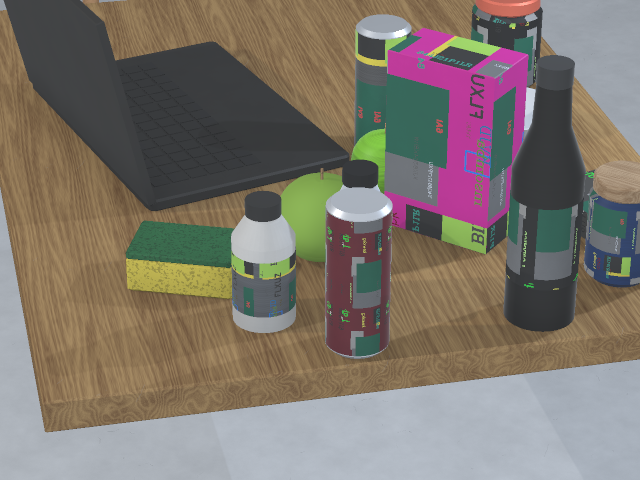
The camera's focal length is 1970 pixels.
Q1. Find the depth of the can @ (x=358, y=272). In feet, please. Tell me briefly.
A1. 5.1 feet.

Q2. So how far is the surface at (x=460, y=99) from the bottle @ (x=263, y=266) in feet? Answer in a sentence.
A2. It comes to 0.8 feet.

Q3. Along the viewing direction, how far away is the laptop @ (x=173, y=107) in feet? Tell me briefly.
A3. About 6.5 feet from the camera.

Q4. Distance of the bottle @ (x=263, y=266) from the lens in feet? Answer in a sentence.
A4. It's 5.3 feet away.

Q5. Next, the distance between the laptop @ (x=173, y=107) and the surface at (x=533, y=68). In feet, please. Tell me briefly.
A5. Somewhere around 1.2 feet.

